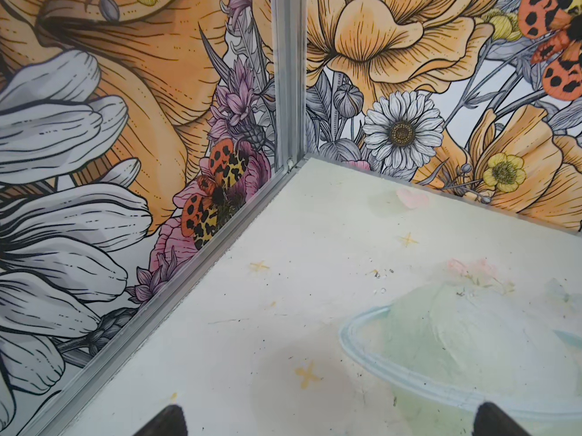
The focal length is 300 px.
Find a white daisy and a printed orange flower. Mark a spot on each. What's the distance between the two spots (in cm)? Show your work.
White daisy: at (402, 125), depth ~ 47.8 cm
Printed orange flower: at (399, 45), depth ~ 41.3 cm
Offset in the image plane ~ 8.1 cm
Depth offset = 47.8 - 41.3 = 6.5 cm
Straight-line distance = sqrt(offset in the image plane**2 + depth offset**2) = sqrt(8.1**2 + 6.5**2) = 10.4 cm
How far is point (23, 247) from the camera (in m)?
0.222
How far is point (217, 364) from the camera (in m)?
0.269
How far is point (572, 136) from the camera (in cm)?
39.8
